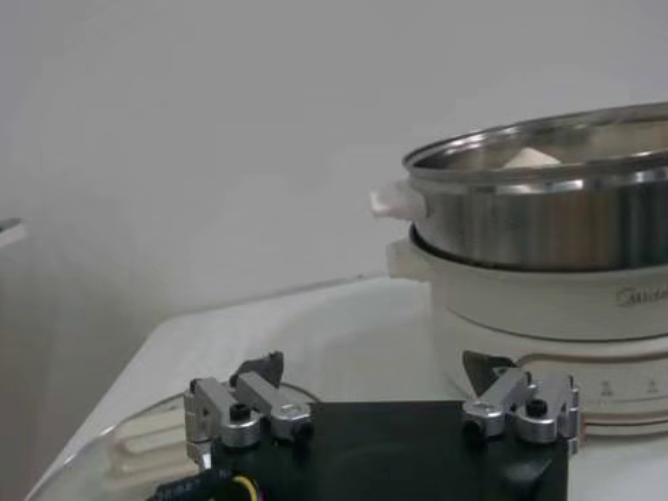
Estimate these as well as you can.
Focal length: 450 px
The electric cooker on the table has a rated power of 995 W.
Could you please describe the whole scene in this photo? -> A two-jawed metal gripper with a black body reaches over a white table against a plain, pale wall. On the right is a cream-coloured electric cooker with a stainless steel pot section on top, and a clear lid with a pale handle lies at the lower left.
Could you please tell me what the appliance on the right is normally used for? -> Cooking or steaming food
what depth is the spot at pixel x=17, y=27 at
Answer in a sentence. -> The distance between the lens and the spot at pixel x=17, y=27 is 628 mm.
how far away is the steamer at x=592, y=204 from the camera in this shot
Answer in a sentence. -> The steamer at x=592, y=204 lies at roughly 271 mm from the camera.
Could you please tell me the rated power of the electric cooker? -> The electric cooker's rated power is 995 W.
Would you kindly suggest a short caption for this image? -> Robot gripper near a kitchen appliance
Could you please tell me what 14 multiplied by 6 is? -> 14 multiplied by 6 is 84.
